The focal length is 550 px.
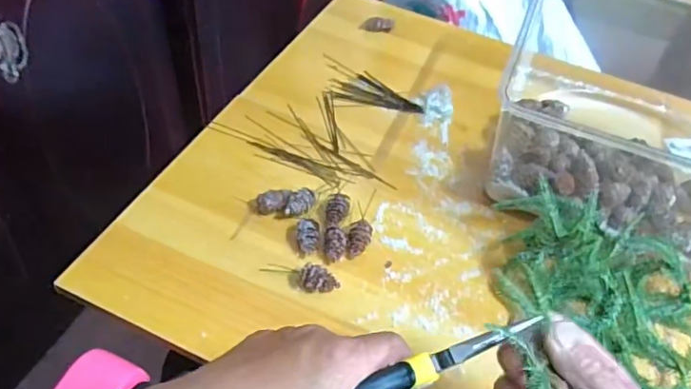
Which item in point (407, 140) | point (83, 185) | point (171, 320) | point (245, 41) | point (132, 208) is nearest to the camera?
point (171, 320)

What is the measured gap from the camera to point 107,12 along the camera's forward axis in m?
0.744

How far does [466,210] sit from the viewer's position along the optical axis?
567mm

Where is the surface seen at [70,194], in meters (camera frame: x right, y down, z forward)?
(-0.408, 0.000, 0.824)

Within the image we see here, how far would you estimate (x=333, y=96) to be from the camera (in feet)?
2.183

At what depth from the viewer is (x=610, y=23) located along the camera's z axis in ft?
3.670

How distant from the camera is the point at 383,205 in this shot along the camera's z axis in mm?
562

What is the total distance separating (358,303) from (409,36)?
42.4 cm

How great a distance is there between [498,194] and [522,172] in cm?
3.4

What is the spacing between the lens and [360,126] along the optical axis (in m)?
0.633

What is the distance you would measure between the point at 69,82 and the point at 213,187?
1.099ft

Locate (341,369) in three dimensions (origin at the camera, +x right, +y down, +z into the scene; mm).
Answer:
(-2, 90, 284)

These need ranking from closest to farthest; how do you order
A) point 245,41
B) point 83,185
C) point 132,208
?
point 132,208
point 83,185
point 245,41

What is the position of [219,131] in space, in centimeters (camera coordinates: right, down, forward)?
(-13.8, -6.9, 60.6)

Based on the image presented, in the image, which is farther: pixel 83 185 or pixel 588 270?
pixel 83 185

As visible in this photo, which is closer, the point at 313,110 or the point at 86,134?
the point at 313,110

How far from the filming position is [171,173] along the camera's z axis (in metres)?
0.559

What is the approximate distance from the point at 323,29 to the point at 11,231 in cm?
49.6

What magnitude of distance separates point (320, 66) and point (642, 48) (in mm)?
739

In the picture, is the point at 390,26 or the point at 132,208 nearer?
the point at 132,208

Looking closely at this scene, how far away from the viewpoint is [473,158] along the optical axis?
617mm

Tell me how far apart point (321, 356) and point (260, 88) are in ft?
1.439

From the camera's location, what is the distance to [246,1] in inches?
40.51
